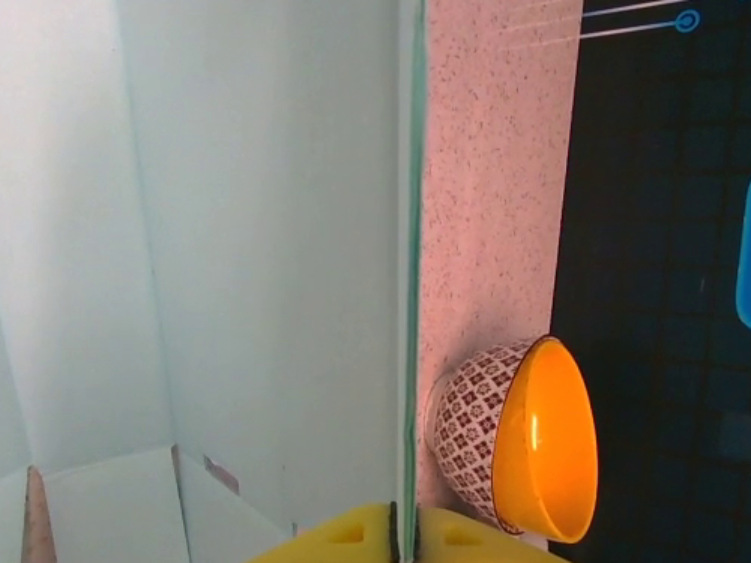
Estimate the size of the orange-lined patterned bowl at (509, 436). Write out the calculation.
Physical size ~ 9.7 cm
Edges: (493, 348), (530, 531)
Size in pixels = sqrt((530 - 493)**2 + (531 - 348)**2) = 187 px
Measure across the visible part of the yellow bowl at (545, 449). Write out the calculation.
Physical size ~ 10.4 cm
Edges: (544, 338), (544, 535)
Size in pixels = 535 - 338 = 197 px
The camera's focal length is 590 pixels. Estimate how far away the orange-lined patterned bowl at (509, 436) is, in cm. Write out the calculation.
Distance from the camera = focal length * physical size / size in pixels = 590 * 9.7 / 187 = 30.6 cm
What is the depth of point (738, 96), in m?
0.446
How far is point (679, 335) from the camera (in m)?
0.467
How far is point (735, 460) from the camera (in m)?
0.446
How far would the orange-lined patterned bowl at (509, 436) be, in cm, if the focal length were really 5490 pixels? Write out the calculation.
Distance from the camera = focal length * physical size / size in pixels = 5490 * 9.7 / 187 = 284.8 cm
